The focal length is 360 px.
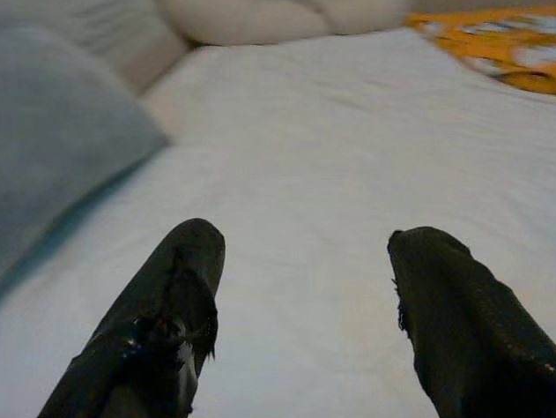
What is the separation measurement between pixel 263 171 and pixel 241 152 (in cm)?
6.9

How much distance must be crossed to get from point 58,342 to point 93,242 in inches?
4.57

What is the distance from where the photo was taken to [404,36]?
0.934m

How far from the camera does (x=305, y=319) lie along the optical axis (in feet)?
0.968

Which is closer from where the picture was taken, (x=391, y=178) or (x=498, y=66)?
(x=391, y=178)

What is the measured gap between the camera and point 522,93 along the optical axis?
60.6 cm

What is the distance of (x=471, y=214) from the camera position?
1.236 ft

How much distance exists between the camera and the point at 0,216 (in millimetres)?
321

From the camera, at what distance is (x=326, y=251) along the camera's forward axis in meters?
0.352

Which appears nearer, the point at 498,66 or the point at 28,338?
the point at 28,338

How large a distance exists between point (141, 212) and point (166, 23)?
724 mm

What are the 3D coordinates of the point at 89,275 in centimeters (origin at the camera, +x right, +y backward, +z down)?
(-18.2, -34.8, 6.4)

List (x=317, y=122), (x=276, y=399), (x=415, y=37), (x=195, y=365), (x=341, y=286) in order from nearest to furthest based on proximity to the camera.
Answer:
(x=195, y=365) → (x=276, y=399) → (x=341, y=286) → (x=317, y=122) → (x=415, y=37)

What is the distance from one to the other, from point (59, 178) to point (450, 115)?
0.552 m

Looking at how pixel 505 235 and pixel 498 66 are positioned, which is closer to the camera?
pixel 505 235

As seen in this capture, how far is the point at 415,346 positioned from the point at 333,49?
93.8 cm

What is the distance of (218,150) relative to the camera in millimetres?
533

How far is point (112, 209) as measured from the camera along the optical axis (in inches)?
16.91

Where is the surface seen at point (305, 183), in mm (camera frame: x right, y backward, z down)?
(34, -446, -31)

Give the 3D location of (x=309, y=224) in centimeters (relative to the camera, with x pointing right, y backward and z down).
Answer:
(3.4, -38.5, 1.6)

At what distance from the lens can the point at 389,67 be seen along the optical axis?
793 mm

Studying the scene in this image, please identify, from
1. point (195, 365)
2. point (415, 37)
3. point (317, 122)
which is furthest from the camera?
point (415, 37)

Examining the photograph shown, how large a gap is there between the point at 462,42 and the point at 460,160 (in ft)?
1.829
